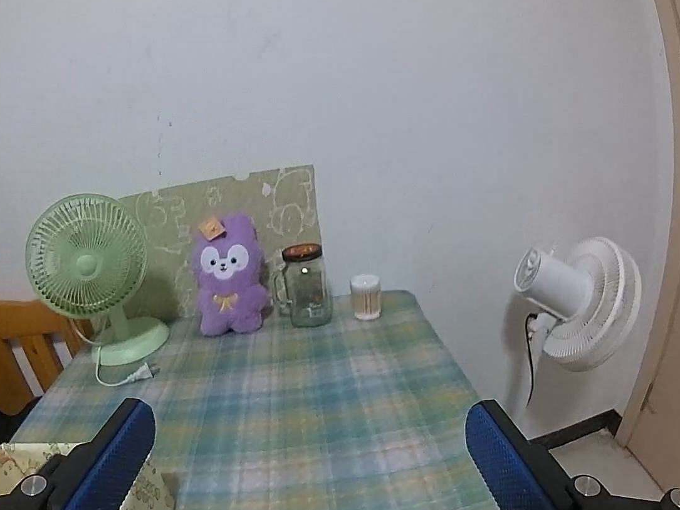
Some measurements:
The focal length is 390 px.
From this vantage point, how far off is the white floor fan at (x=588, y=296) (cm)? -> 62cm
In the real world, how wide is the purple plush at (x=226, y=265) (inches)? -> 5in
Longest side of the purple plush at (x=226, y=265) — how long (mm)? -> 216mm
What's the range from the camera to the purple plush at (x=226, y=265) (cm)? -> 69cm
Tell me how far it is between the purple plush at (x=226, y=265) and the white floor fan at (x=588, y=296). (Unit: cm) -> 71cm
